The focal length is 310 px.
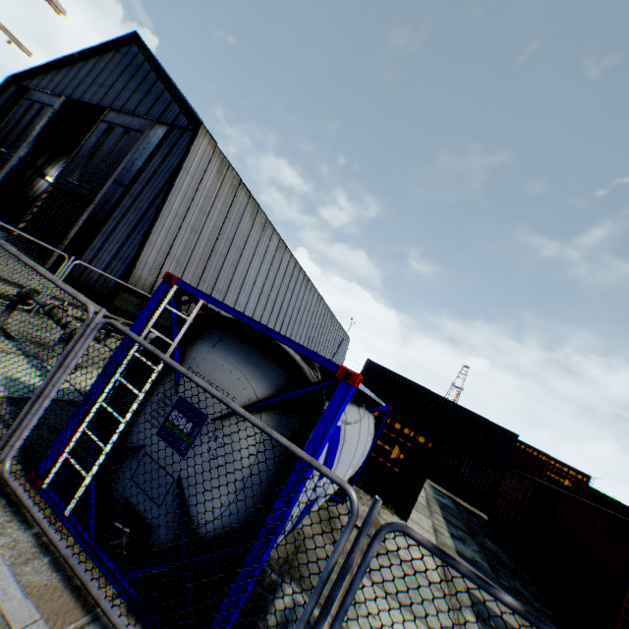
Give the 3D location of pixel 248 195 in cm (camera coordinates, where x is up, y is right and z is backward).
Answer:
(842, -468, -2219)

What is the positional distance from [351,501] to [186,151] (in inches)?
764

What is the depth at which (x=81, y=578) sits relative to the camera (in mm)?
2883

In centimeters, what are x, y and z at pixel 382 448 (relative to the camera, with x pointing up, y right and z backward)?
(-482, 246, -1130)

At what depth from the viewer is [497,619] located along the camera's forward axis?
7133 mm

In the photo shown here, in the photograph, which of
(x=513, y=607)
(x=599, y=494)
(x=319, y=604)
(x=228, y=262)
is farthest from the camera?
(x=599, y=494)

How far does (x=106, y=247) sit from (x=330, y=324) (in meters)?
33.6

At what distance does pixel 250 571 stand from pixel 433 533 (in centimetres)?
1070

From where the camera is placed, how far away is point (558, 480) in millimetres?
23391

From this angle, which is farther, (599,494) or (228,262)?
(599,494)

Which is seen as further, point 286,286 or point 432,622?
point 286,286

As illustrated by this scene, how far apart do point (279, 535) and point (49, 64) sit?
3718 centimetres

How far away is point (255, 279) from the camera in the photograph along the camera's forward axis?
25203 millimetres

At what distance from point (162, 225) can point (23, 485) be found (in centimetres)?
1467

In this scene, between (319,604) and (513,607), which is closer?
(513,607)

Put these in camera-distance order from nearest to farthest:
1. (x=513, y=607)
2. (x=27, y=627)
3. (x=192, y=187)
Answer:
1. (x=513, y=607)
2. (x=27, y=627)
3. (x=192, y=187)

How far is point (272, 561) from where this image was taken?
15.8 ft

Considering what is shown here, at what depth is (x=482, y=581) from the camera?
2125 mm

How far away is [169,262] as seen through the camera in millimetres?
16984

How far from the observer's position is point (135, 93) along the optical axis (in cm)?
2061

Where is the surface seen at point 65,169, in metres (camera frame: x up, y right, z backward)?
(9.09, -15.62, -19.72)

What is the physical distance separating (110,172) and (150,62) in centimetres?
935

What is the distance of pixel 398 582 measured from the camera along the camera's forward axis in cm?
631
